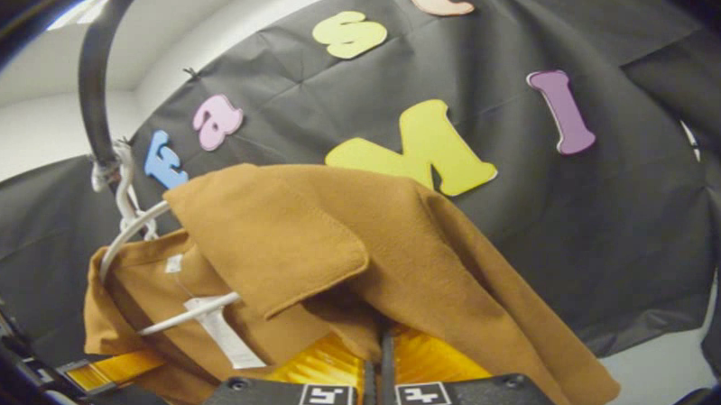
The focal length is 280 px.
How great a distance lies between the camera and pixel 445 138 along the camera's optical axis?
59.4 centimetres

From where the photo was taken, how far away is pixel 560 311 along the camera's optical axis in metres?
0.657

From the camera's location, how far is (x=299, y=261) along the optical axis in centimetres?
11.6

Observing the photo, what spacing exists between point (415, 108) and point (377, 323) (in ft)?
1.868

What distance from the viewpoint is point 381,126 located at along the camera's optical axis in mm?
622

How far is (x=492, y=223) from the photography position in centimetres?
64.2

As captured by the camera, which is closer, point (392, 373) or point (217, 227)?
point (392, 373)

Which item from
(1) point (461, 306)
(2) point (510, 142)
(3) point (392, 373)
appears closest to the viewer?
(3) point (392, 373)

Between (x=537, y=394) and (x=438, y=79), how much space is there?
642mm

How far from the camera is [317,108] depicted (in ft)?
2.099

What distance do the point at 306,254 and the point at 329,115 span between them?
0.594m

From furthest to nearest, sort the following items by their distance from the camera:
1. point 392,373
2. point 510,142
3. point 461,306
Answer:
point 510,142 → point 461,306 → point 392,373

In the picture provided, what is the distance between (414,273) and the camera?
0.413ft

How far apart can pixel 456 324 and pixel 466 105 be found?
577 millimetres

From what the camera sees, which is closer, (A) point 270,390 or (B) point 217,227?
(A) point 270,390

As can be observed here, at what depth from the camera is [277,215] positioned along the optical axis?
0.130 metres

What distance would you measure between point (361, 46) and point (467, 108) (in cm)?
30.5

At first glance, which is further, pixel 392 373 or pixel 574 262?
pixel 574 262

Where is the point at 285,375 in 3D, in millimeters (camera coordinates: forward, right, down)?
(80, -30, 73)

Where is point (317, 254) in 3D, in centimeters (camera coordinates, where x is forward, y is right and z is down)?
(11.7, -1.9, 2.6)

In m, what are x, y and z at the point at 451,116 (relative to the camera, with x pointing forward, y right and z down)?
(0.574, 0.204, -0.230)

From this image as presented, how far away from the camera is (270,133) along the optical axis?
2.257ft

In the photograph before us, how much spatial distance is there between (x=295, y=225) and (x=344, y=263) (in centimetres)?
3.3
